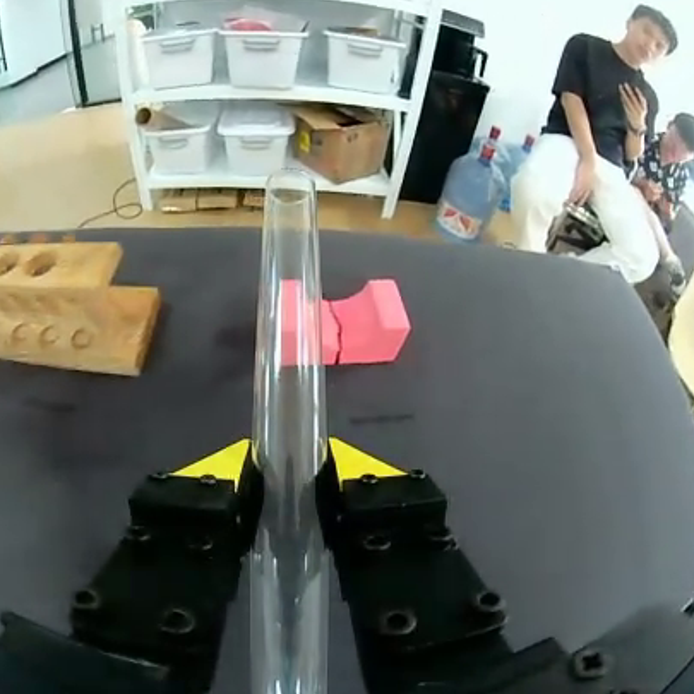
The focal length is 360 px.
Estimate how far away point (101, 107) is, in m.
2.55
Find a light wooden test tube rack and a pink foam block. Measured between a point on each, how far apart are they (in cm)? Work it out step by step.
Light wooden test tube rack: at (45, 305), depth ≈ 19.6 cm
Pink foam block: at (374, 324), depth ≈ 21.9 cm
Gap across the image ≈ 21.3 cm
Depth gap = 21.9 − 19.6 = 2.3 cm
Straight-line distance = √(gap across the image² + depth gap²) = √(21.3² + 2.3²) = 21.4 cm
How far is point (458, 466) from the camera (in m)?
0.20
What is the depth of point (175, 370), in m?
0.23
